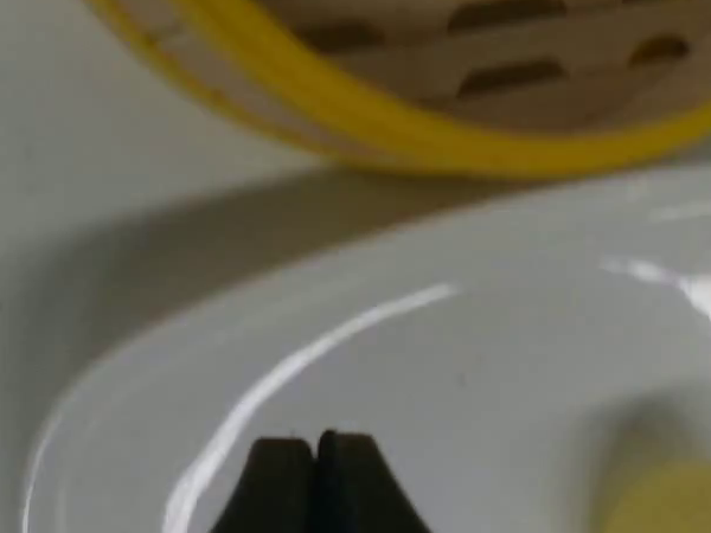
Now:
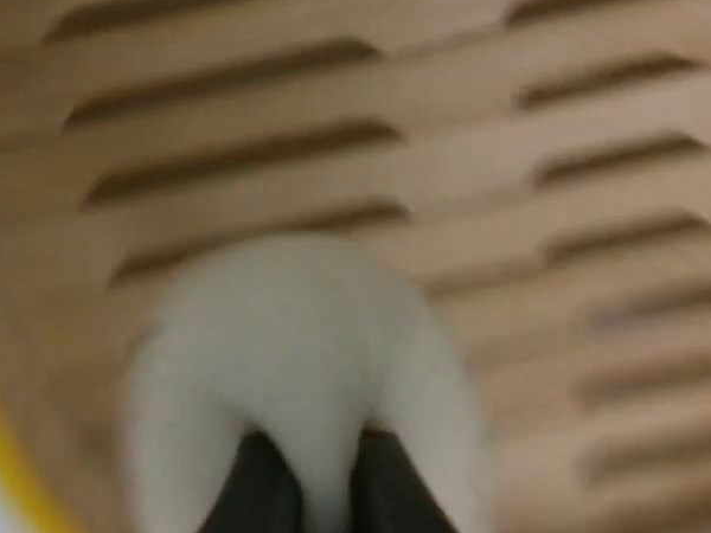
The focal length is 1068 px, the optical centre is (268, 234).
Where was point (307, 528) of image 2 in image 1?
on the gripper
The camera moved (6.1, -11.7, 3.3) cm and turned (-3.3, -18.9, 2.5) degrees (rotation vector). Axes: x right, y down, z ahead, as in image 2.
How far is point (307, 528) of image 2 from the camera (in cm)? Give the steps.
Match in image 1: it moves with the camera, so can't triangulate
Depth ~ 10.3 cm
